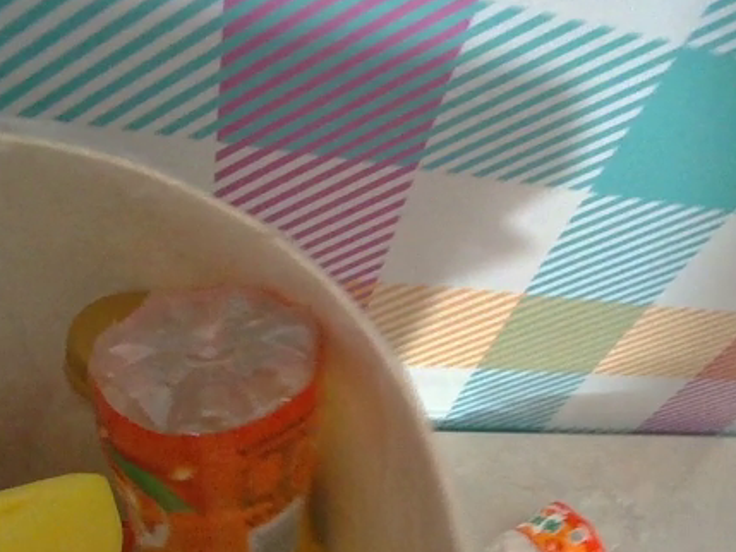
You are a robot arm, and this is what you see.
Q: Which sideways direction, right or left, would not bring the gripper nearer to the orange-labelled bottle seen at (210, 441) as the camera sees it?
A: right
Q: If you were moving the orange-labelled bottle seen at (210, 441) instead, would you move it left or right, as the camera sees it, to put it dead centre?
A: right
